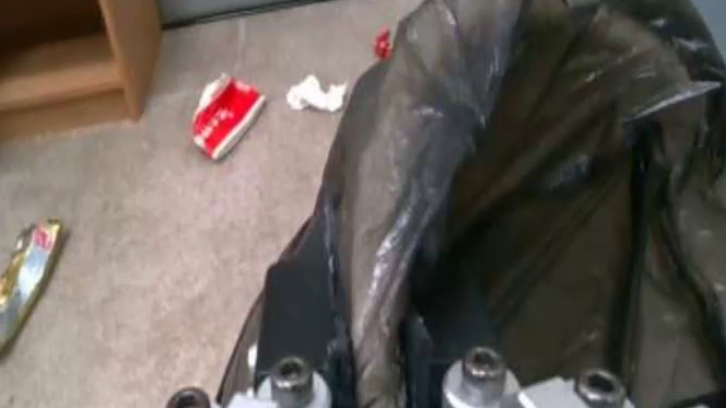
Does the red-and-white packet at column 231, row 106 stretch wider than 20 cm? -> no
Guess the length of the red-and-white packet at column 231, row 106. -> approx. 14.4 cm
